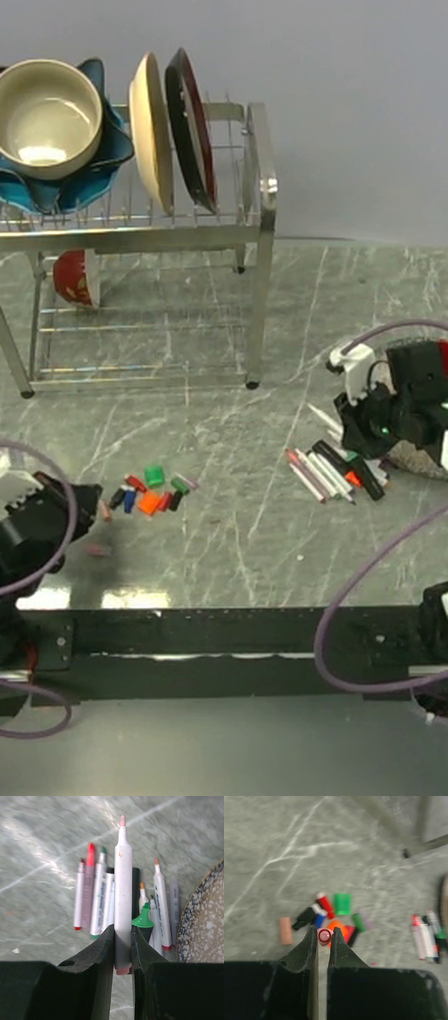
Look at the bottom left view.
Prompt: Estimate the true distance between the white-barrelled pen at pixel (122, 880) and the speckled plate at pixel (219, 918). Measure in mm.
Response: 146 mm

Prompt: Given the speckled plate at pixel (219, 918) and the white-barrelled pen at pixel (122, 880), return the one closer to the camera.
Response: The white-barrelled pen

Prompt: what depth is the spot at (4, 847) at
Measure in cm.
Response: 23.4 cm

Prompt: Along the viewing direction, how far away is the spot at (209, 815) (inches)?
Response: 7.6 in

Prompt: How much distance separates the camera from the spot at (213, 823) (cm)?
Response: 19.4 cm

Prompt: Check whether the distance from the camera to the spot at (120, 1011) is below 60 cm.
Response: Yes

